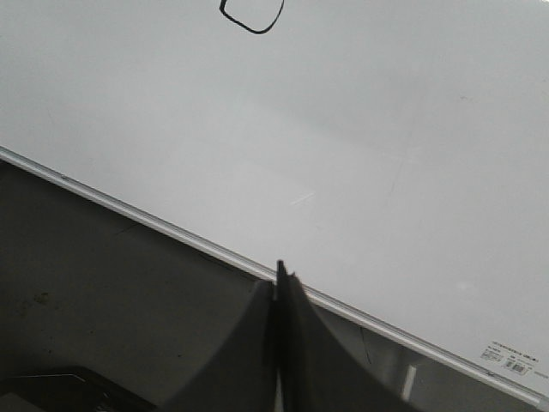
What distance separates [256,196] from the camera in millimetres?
443

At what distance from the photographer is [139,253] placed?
1211 millimetres

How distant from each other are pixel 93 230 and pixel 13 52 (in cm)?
84.9

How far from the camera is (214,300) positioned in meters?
1.169

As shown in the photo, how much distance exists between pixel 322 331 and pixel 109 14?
40.8 centimetres

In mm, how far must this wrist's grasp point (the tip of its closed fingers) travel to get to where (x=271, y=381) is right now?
43

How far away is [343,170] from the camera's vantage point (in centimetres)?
39.8

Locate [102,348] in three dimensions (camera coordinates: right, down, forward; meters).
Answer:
(-0.435, 0.390, 1.096)

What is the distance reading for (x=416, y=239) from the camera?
0.405 m

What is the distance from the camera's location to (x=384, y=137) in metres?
0.372

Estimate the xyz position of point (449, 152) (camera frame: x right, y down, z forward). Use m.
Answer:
(0.150, -0.037, 0.359)

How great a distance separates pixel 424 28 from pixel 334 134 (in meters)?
0.110

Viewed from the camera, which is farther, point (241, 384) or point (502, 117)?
point (502, 117)

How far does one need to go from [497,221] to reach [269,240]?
0.220m

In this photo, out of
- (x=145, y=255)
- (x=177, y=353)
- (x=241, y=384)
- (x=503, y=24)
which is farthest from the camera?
(x=145, y=255)

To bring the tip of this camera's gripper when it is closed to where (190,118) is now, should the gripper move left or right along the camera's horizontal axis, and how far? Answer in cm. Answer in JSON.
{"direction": "left", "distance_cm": 8.5}

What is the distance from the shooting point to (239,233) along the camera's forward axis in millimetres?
471

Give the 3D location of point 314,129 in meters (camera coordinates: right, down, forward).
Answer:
(0.039, -0.062, 0.389)

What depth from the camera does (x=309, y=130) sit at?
1.283 ft

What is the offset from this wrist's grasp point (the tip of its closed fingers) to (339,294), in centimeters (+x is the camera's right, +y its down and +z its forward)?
(7.1, 7.6, 34.8)

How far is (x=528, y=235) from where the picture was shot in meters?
0.369

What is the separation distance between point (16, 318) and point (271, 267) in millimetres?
950

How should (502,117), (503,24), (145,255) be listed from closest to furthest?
(503,24)
(502,117)
(145,255)

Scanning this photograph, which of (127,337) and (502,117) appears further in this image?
(127,337)

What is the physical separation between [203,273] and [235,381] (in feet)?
3.814

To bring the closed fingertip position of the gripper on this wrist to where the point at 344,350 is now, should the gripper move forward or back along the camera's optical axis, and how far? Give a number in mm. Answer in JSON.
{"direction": "back", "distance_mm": 38}
